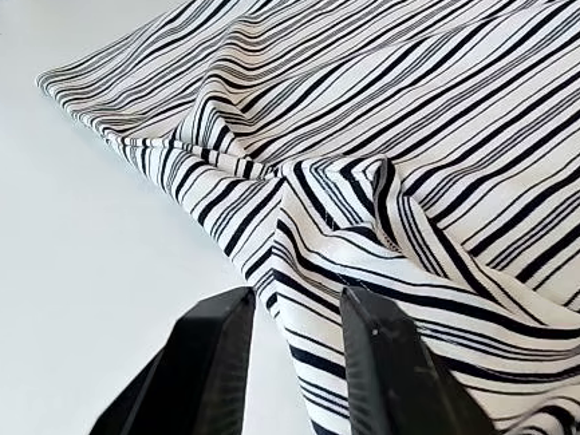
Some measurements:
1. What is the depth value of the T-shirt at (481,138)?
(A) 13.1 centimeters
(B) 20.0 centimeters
(B)
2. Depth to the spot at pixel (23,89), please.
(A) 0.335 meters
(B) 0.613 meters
(A)
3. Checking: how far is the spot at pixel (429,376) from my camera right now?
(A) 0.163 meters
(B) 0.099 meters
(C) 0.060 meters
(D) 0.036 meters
(C)
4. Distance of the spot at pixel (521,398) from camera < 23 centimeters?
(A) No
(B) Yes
(B)
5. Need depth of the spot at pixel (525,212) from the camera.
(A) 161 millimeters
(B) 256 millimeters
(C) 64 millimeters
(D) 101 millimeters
(A)
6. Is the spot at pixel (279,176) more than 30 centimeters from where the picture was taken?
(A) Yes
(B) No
(B)
